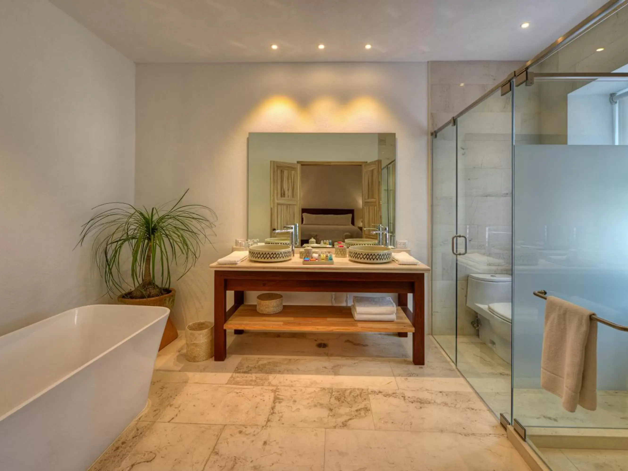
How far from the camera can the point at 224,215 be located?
288cm

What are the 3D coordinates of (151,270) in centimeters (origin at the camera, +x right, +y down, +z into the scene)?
(-146, 32, 275)

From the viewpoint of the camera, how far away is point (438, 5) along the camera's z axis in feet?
6.65

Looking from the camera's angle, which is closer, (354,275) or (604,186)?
(604,186)

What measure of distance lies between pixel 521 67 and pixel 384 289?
1549 millimetres

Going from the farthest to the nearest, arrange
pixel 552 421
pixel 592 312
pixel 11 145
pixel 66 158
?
pixel 66 158 > pixel 11 145 > pixel 552 421 > pixel 592 312

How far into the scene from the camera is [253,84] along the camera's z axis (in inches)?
112

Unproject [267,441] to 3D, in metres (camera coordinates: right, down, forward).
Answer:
(-0.24, 1.04, 1.54)

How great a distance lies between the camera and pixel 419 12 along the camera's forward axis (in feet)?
6.91

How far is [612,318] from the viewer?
1.33 metres

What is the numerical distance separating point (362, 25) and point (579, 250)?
6.56 ft

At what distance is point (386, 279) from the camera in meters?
2.29

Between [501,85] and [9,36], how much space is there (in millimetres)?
2803

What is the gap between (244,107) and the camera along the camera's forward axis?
9.34 feet

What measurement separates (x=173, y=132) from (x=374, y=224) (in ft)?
6.76

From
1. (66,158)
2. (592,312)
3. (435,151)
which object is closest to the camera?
(592,312)

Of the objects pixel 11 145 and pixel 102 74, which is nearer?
pixel 11 145

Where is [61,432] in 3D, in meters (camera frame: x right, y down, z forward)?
(-0.98, 0.76, 1.18)

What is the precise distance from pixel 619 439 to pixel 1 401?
2.84m

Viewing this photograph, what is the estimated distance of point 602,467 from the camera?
4.28ft

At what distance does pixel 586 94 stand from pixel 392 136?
4.87 feet

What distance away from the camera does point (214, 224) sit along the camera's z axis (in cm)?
289

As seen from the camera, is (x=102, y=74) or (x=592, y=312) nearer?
(x=592, y=312)
